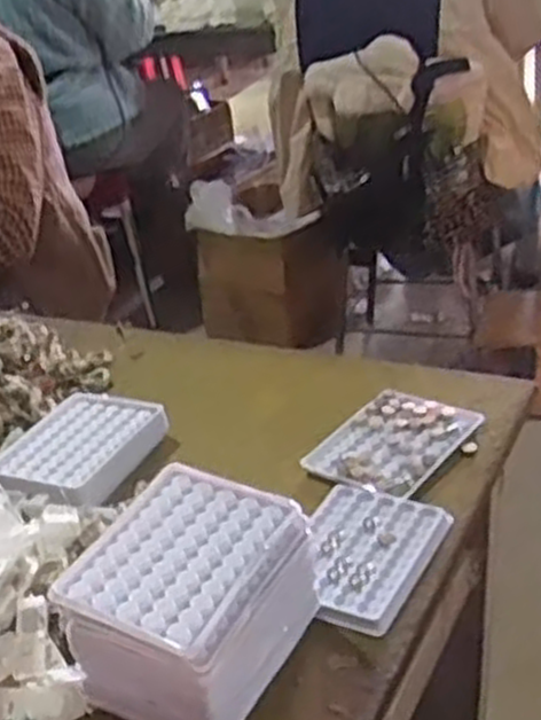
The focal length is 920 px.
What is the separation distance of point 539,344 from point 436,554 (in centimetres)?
143.7

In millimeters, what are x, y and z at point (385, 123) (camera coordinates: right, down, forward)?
(216, -443, 1858)

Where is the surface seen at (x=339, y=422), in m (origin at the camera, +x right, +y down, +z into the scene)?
(0.059, 0.055, 0.798)

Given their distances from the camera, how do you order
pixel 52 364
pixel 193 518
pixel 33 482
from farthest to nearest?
pixel 52 364 → pixel 33 482 → pixel 193 518

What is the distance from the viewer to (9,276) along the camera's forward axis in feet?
4.277

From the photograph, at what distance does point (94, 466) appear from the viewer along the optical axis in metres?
0.701

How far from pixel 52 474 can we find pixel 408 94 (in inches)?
51.79

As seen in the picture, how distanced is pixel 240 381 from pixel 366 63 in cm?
114.0

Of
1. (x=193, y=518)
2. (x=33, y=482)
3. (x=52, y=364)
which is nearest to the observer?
(x=193, y=518)

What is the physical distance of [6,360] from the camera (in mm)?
859

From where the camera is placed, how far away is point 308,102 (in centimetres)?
203.3

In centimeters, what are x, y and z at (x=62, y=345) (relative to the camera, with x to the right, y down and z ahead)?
(-21.1, -1.3, 93.1)

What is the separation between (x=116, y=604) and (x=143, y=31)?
2221 mm

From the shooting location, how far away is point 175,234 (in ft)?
9.354

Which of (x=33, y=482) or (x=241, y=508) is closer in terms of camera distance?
(x=241, y=508)

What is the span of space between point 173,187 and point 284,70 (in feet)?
2.739

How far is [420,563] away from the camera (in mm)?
605

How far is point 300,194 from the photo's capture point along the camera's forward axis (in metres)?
2.157

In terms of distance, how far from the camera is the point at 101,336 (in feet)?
3.072

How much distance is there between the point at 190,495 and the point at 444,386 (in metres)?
0.338

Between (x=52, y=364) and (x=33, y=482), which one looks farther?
(x=52, y=364)

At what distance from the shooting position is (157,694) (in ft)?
1.552

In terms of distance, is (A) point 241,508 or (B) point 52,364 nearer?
(A) point 241,508
